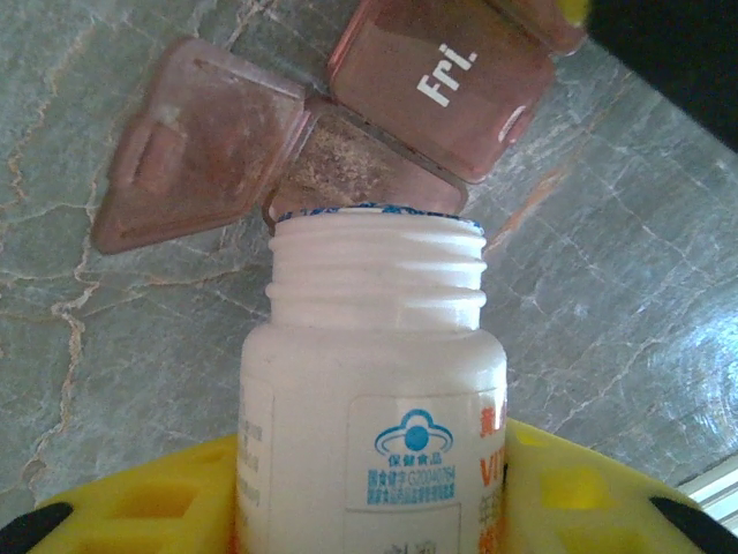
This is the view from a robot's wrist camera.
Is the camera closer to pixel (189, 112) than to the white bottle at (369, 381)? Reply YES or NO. NO
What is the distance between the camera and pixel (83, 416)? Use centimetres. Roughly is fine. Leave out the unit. 13
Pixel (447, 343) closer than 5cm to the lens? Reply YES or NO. NO
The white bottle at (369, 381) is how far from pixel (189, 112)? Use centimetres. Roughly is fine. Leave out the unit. 7
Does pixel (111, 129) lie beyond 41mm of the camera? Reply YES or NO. YES
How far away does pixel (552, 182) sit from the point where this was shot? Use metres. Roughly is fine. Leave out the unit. 0.12
